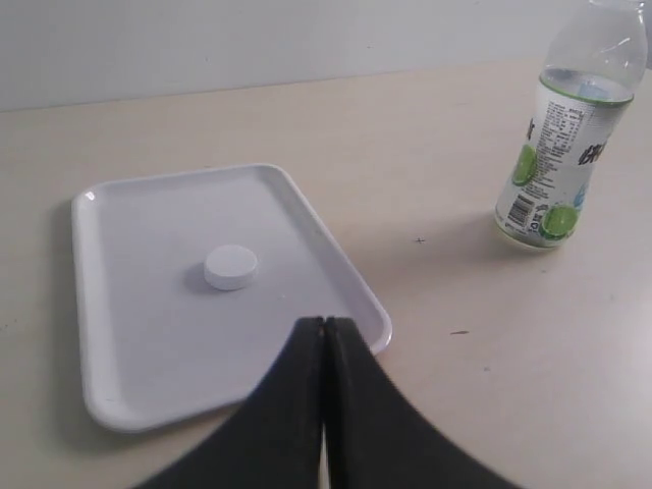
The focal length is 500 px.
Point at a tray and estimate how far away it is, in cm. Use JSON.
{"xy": [123, 408], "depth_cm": 29.2}
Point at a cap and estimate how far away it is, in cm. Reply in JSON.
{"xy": [230, 266], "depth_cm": 37.9}
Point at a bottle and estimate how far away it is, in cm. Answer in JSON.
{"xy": [557, 153], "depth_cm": 39.6}
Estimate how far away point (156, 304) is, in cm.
35.9
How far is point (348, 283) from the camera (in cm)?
38.5
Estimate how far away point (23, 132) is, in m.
0.557
